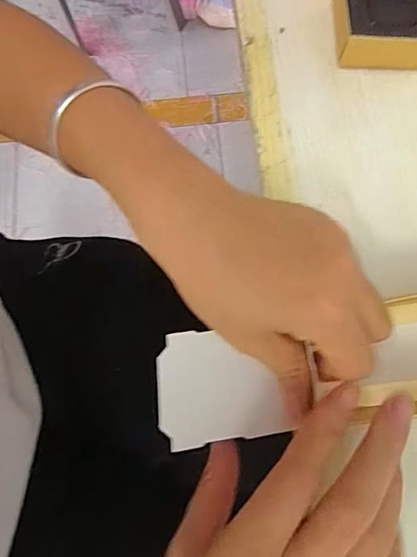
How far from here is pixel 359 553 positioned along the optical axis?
0.591 feet

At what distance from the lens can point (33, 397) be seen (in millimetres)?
365

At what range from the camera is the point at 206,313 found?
199 mm

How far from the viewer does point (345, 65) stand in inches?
9.71

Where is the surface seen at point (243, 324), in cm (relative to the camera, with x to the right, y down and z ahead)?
(1.8, 1.5, 19.4)

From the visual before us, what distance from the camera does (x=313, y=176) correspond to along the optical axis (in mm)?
246

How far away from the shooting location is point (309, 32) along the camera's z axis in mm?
254

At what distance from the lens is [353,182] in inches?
9.59

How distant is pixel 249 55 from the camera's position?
25.6 cm

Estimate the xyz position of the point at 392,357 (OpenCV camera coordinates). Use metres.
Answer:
(0.099, 0.037, 0.231)

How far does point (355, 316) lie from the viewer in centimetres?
18.1
